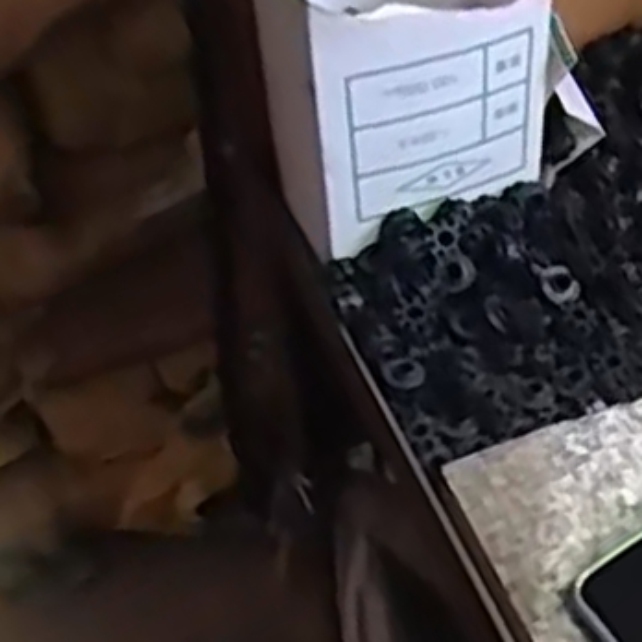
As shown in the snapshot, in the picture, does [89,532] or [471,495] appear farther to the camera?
[89,532]

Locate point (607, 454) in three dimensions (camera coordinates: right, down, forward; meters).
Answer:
(0.118, 0.055, 0.474)

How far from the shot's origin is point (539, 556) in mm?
441

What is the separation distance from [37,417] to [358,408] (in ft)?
2.049

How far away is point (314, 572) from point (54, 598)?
0.633 metres

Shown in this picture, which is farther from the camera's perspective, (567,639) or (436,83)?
(436,83)

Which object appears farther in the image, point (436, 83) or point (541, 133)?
point (541, 133)

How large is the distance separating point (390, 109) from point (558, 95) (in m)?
0.093

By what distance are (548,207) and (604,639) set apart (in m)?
0.241

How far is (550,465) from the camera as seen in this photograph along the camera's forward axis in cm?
47.3

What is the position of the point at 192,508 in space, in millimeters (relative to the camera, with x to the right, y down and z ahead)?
(-133, 199, 1284)

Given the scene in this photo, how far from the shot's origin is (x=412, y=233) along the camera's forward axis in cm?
56.6

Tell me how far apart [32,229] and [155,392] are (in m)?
0.303

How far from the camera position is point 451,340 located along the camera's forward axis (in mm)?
535

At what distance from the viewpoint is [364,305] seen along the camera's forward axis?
550 mm

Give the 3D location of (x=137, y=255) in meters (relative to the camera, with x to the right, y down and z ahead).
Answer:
(-0.173, -0.063, 1.180)

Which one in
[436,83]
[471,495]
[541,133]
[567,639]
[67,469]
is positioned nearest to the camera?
[567,639]

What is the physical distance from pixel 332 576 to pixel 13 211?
0.439 m

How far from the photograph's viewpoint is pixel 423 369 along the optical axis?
52.6 centimetres

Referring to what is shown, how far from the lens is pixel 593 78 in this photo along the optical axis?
64.5 centimetres

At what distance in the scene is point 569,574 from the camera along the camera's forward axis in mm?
434

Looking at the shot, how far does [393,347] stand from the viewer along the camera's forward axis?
53.0 cm

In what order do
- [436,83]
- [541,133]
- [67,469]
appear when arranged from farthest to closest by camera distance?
[67,469] → [541,133] → [436,83]
